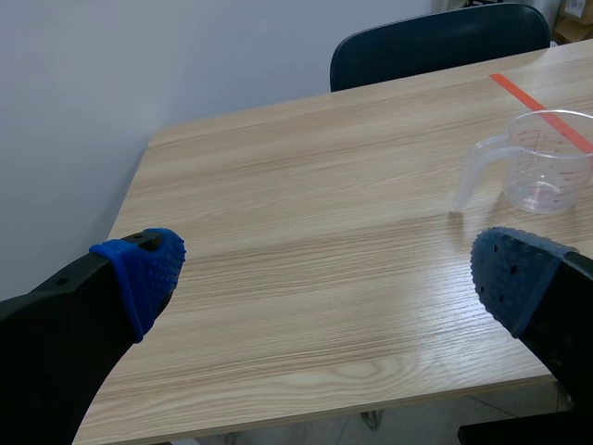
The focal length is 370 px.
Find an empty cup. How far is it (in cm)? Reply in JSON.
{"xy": [542, 162], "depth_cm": 35.0}
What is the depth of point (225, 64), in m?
0.83
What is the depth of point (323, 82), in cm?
119.5
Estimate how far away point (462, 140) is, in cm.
53.1
